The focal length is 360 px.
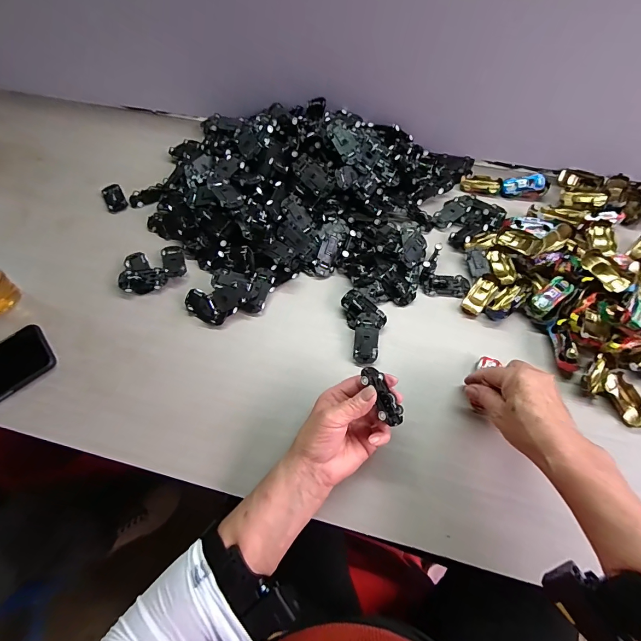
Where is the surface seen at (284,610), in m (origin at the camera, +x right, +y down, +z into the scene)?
(-0.032, 0.257, 0.315)

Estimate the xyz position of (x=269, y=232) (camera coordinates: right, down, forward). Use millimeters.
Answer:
(-70, -122, 496)

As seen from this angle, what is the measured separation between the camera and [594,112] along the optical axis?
0.84m

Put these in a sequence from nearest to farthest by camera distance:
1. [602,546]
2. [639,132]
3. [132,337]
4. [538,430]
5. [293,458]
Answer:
[602,546], [538,430], [293,458], [132,337], [639,132]

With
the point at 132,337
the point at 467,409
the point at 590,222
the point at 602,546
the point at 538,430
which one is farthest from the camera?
the point at 590,222

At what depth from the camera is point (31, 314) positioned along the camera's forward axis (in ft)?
1.60

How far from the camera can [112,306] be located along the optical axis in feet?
1.61

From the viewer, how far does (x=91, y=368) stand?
45.4cm

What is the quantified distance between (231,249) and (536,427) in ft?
1.37

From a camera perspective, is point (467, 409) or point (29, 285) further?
point (29, 285)

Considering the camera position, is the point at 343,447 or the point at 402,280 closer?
the point at 343,447

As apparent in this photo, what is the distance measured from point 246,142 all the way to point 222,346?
30.5cm

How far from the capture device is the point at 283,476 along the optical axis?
0.35 meters

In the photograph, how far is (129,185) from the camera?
0.62 metres

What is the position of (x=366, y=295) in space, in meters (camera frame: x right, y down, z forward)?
(0.063, -0.034, 0.484)

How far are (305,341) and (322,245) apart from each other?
5.54 inches

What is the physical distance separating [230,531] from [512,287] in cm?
44.7

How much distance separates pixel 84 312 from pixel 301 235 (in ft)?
1.04

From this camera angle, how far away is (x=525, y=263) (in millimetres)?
500

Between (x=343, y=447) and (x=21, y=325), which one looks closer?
(x=343, y=447)

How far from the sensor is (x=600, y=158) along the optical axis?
0.89 meters

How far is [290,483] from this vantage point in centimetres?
34.7

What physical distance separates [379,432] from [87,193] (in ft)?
1.98
